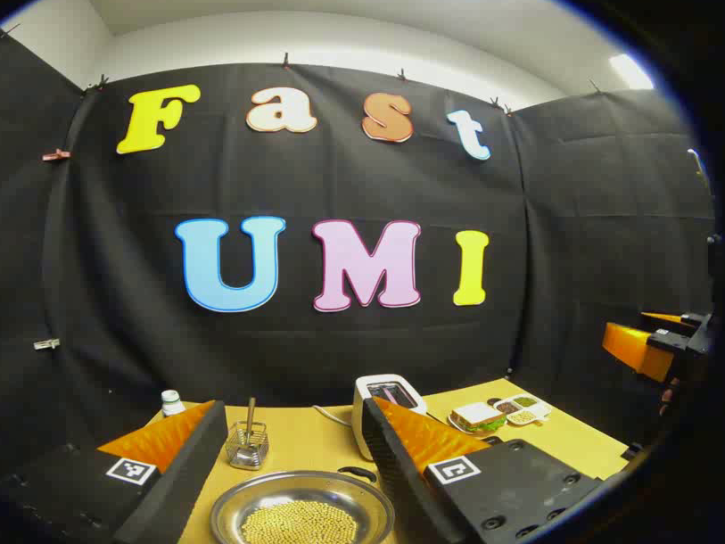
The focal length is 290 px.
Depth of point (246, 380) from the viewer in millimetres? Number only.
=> 798
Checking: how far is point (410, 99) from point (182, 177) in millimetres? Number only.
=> 939
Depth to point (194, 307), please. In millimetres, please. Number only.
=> 751
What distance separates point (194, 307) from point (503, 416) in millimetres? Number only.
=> 948
